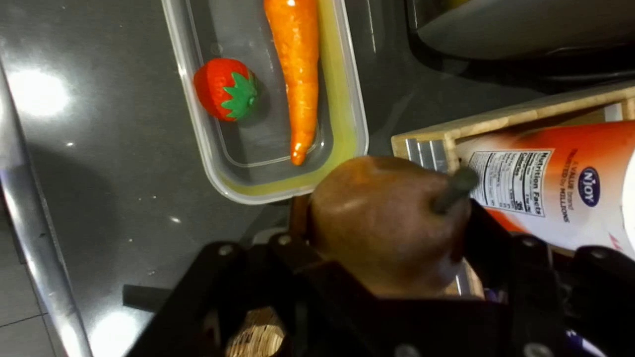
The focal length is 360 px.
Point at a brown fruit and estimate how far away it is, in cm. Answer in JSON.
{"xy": [393, 242], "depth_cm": 12.5}
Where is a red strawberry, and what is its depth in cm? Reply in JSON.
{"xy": [223, 78], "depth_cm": 24.4}
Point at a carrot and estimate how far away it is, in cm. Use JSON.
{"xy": [291, 14], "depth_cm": 25.8}
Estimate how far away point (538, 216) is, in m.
0.208
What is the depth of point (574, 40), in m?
0.290
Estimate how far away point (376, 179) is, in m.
0.136
